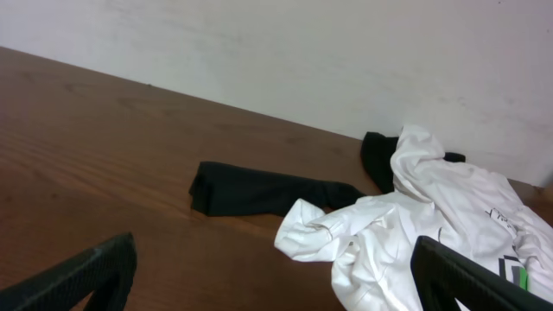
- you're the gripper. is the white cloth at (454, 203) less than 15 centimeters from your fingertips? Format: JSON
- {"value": false}
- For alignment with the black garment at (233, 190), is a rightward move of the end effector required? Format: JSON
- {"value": false}
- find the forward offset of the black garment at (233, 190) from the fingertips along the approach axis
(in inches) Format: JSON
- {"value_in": 9.0}
